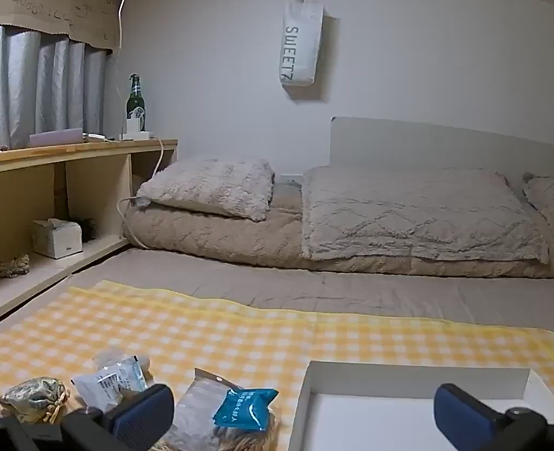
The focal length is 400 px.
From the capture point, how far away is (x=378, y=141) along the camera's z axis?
4.393 feet

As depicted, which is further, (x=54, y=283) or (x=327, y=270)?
(x=327, y=270)

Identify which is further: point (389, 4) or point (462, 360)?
point (389, 4)

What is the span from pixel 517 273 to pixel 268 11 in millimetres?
1186

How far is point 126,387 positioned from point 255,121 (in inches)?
43.93

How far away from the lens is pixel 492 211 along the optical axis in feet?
3.40

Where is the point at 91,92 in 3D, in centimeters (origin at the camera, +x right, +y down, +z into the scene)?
(-70.3, -52.3, 136.1)

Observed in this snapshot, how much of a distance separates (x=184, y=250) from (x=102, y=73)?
88.6 cm

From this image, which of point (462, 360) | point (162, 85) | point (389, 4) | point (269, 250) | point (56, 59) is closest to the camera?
point (462, 360)

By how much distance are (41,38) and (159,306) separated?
99.2 centimetres

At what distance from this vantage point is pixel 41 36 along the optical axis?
40.88 inches

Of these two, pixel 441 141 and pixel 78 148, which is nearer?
pixel 78 148

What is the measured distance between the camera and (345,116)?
1347mm

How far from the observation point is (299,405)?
1.341ft

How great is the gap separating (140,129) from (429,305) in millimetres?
1105

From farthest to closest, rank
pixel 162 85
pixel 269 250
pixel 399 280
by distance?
pixel 162 85 → pixel 269 250 → pixel 399 280

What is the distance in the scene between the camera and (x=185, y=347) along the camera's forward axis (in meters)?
0.62

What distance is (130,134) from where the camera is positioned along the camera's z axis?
1.27 metres

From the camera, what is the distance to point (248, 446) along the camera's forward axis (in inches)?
14.80

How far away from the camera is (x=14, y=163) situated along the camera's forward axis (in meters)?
0.66

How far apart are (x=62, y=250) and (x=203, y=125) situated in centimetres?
71.2

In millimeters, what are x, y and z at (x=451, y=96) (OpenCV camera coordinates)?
(594, -470, 1267)

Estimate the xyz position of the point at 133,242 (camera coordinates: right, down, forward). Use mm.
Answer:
(-420, 41, 1130)
